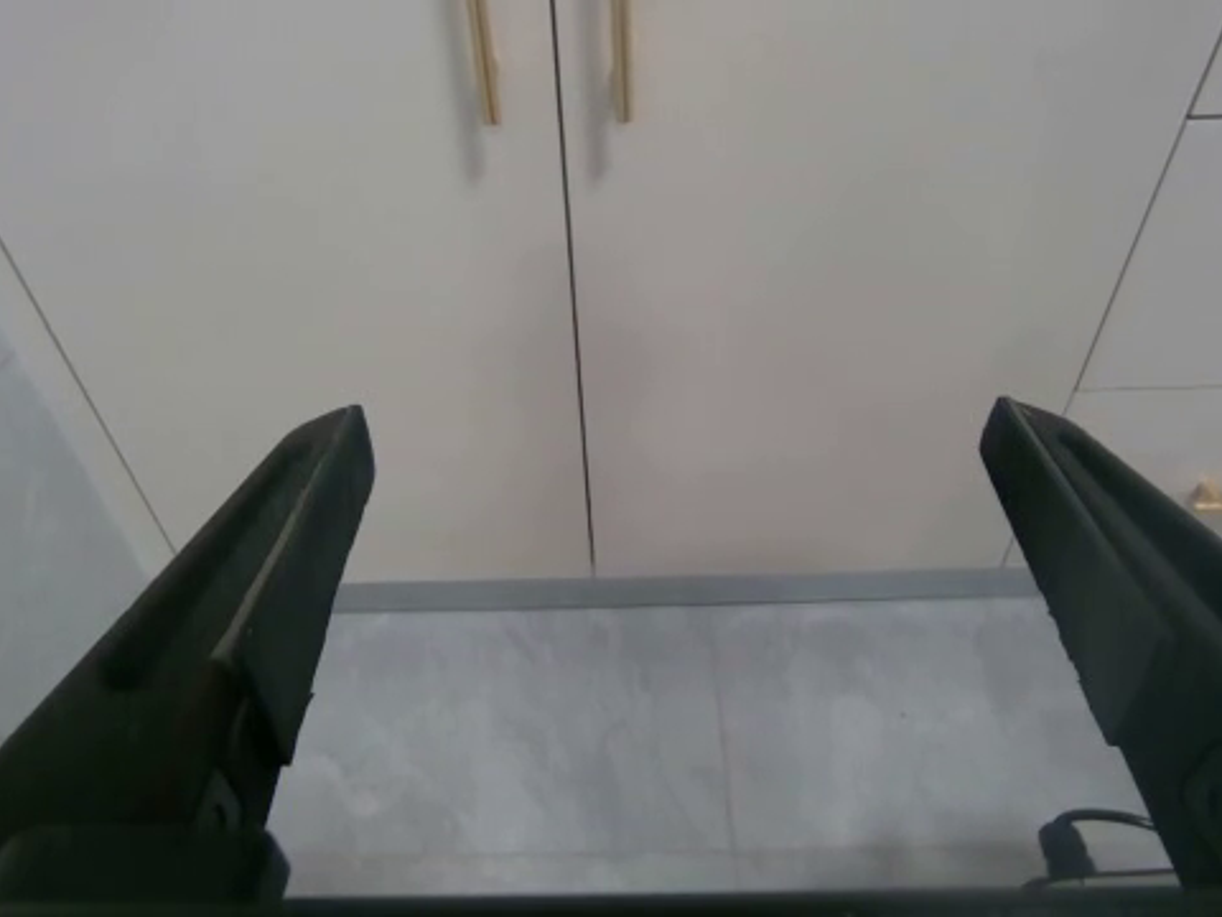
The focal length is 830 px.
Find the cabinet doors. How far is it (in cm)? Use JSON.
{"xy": [831, 255], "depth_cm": 60.5}
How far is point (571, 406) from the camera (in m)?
0.695
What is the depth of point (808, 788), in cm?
80.4
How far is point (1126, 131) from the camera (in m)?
0.546
